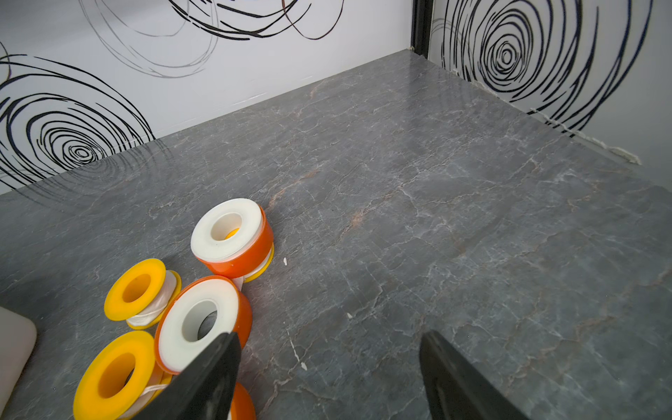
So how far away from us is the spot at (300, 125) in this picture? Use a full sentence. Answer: From the viewpoint of this photo, the spot at (300, 125) is 40.2 centimeters away.
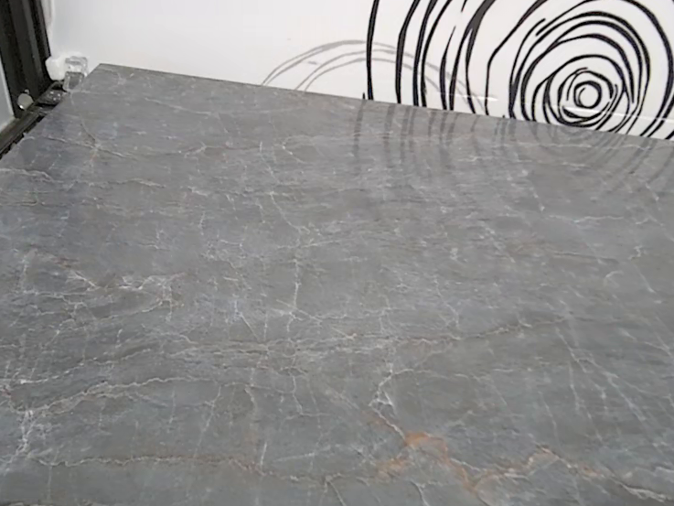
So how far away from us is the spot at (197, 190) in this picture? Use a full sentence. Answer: From the viewpoint of this photo, the spot at (197, 190) is 35.9 centimeters away.
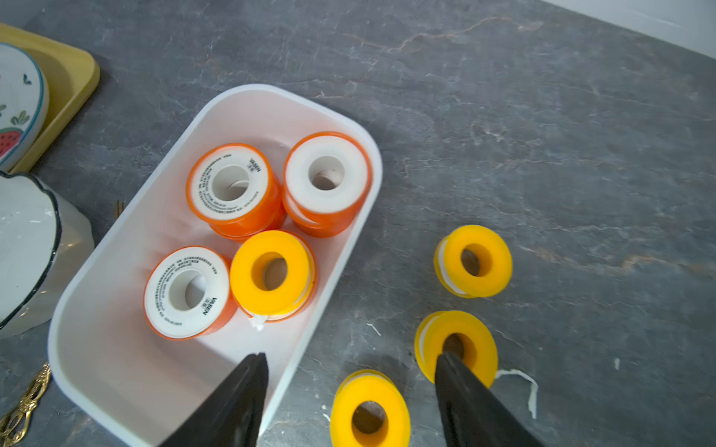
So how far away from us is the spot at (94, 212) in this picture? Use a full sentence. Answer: From the viewpoint of this photo, the spot at (94, 212) is 25.8 centimeters away.
